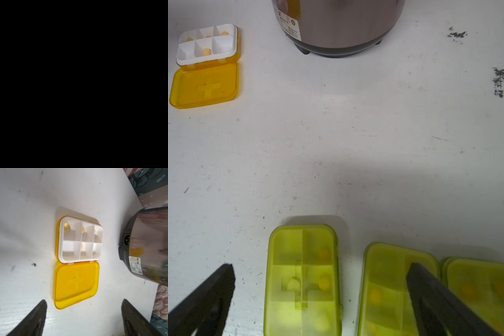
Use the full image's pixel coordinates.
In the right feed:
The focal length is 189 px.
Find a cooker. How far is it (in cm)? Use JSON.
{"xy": [339, 26], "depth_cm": 21.9}
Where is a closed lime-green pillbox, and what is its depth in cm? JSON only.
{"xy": [303, 279], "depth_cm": 17.7}
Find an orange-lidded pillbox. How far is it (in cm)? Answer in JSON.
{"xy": [206, 67], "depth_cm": 29.4}
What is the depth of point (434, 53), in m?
0.28
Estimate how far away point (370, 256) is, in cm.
18.4
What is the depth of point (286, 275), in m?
0.18
